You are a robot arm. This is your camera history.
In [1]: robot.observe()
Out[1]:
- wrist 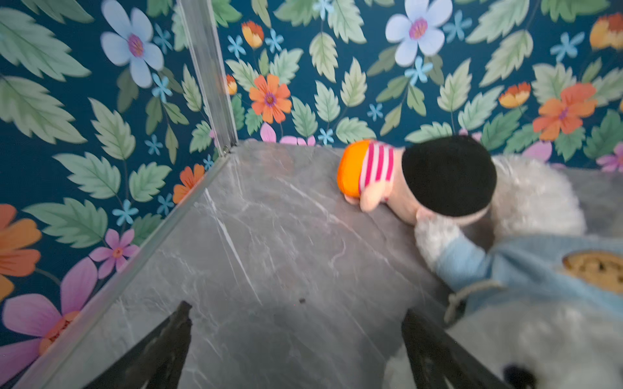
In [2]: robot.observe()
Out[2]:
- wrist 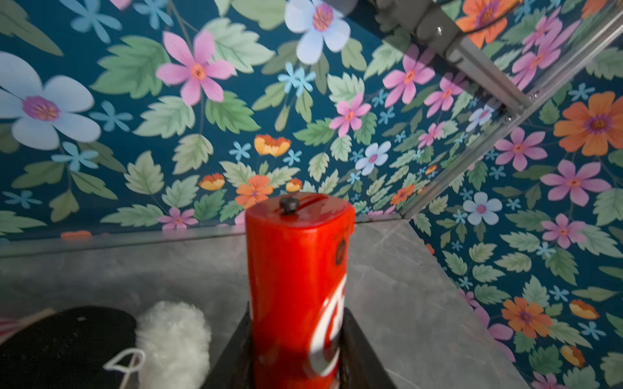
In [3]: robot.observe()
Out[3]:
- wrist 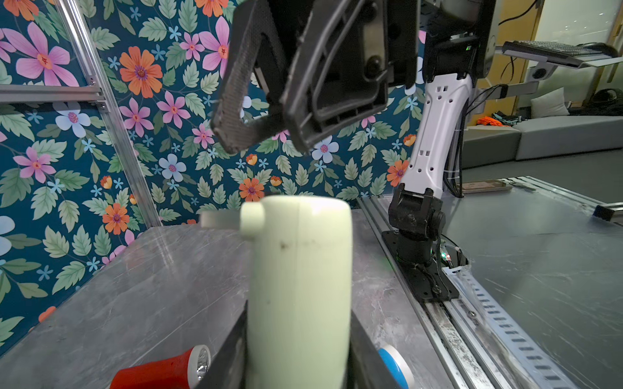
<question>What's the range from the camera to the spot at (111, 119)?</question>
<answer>62.6cm.</answer>
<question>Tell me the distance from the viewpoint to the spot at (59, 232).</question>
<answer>49.8cm.</answer>
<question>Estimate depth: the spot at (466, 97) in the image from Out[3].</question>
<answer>35.5cm.</answer>
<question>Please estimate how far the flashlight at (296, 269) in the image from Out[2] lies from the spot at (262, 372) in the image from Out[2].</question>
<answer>4.0cm.</answer>
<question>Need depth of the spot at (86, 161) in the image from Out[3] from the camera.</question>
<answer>57.1cm.</answer>
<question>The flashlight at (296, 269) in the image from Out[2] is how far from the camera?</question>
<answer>6.1cm.</answer>
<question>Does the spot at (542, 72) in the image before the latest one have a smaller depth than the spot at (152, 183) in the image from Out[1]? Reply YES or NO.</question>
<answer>NO.</answer>
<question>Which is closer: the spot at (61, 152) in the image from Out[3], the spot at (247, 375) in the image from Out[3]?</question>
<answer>The spot at (247, 375) in the image from Out[3].</answer>
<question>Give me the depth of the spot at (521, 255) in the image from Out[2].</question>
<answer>55.0cm.</answer>
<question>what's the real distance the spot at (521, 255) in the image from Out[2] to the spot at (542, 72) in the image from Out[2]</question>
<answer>40.3cm.</answer>
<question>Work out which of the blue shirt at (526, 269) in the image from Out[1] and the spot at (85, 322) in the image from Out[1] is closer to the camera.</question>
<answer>The blue shirt at (526, 269) in the image from Out[1].</answer>
